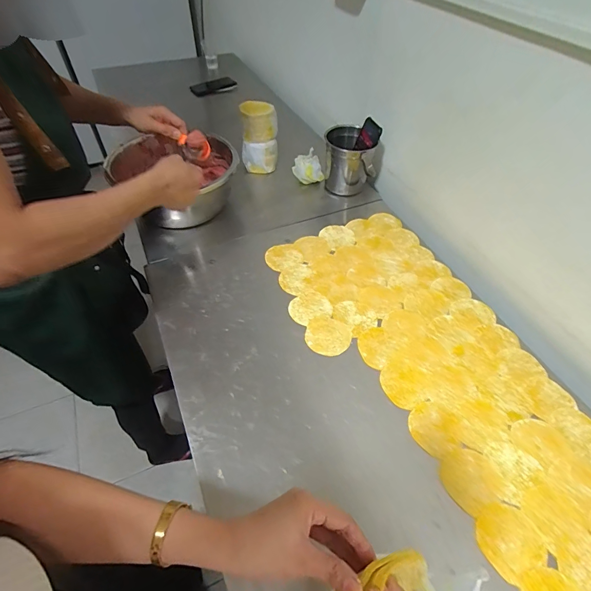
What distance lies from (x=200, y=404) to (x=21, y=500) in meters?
0.30

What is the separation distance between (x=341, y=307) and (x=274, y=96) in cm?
100.1

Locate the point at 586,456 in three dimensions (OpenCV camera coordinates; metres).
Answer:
(0.433, 0.239, 0.536)

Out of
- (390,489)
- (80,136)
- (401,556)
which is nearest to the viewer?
(401,556)

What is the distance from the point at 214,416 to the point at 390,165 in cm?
71.7

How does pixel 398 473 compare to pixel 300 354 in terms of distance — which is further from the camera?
pixel 300 354

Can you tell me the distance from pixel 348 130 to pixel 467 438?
2.373ft

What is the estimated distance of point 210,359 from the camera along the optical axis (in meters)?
0.63

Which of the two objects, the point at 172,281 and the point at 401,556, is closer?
the point at 401,556

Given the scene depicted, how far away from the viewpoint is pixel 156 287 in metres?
0.74

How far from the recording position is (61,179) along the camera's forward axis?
1.815 feet

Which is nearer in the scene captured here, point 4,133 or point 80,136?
point 4,133

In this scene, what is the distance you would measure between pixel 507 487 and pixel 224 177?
0.74 metres

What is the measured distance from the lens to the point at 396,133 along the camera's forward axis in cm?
87.5

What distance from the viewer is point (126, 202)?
0.52 m

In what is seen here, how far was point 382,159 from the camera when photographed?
36.24 inches

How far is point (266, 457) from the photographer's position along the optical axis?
528mm

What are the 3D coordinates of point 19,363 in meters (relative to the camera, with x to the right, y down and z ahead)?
(-1.209, 0.300, 1.574)

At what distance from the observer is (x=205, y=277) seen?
2.470ft

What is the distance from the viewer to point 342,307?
0.70 meters

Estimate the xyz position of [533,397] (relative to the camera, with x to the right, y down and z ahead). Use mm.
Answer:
(393, 168, 595)

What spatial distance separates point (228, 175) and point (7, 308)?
1.535 ft

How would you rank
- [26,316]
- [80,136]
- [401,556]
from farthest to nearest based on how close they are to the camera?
[80,136] → [26,316] → [401,556]
